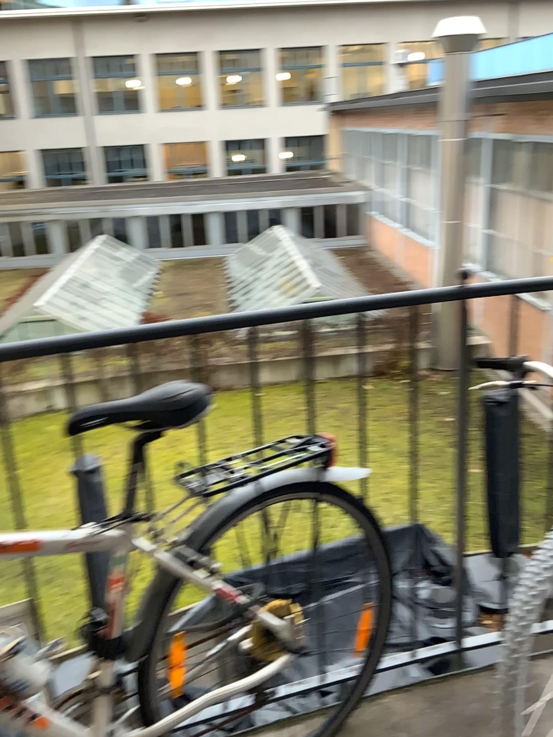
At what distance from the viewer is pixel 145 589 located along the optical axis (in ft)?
4.41

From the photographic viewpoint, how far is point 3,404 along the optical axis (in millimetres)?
1318

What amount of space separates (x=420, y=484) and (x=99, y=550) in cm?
79

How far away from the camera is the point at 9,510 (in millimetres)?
1226

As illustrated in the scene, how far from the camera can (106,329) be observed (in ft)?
4.48

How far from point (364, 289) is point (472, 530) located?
0.68 meters

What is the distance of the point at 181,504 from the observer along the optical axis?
1.42m

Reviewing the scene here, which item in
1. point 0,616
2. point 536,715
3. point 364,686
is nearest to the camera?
point 0,616

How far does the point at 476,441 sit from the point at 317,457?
43 centimetres

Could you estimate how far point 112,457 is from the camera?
51.2 inches

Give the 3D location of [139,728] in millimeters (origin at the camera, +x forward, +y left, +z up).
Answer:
(1353, 261, -685)

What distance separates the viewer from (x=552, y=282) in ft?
5.30

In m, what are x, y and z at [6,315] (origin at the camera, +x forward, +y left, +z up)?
(1.39, 0.53, 0.10)

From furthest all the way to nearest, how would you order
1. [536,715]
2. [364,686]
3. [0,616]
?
[364,686], [536,715], [0,616]

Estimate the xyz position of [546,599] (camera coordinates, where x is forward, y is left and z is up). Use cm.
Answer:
(192, -73, -63)

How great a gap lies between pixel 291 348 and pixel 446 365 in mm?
382

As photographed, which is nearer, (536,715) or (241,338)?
(241,338)

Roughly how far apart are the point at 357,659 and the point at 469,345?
853 millimetres

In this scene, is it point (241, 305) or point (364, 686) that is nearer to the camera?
point (241, 305)

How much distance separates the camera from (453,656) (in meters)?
1.87

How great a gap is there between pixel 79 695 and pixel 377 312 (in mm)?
987

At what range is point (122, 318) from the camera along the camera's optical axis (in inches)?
55.0

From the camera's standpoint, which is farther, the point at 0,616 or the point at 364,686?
the point at 364,686
